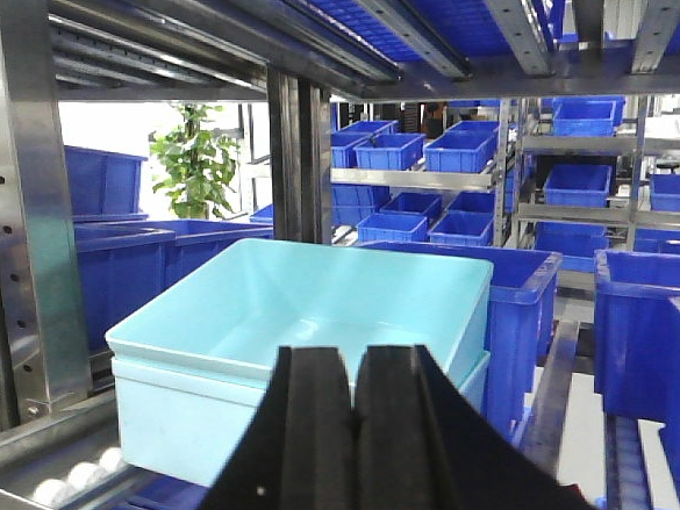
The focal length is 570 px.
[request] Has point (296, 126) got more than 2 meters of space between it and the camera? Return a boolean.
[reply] False
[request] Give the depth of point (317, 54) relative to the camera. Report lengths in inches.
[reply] Roughly 33.6 inches.
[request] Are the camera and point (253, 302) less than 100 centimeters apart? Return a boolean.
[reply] True
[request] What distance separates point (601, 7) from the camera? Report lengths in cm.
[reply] Roughly 84.3 centimeters.
